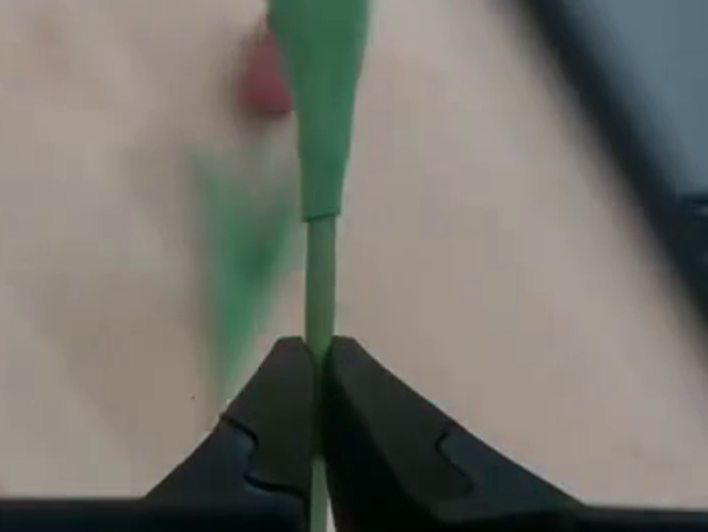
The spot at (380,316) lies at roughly 11 inches from the camera.
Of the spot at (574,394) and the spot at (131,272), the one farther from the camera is the spot at (574,394).
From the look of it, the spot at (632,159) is 13 inches from the camera.
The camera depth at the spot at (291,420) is 3 inches.
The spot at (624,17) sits 13 inches from the camera.
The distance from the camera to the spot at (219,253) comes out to 10 inches.
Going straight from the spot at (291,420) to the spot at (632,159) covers 11 inches.
